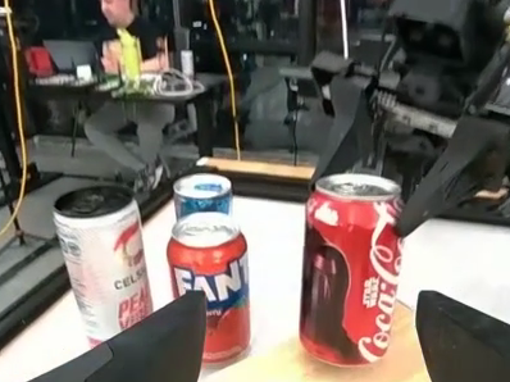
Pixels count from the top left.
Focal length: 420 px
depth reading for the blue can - 0.361m
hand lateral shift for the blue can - 0.073m to the left
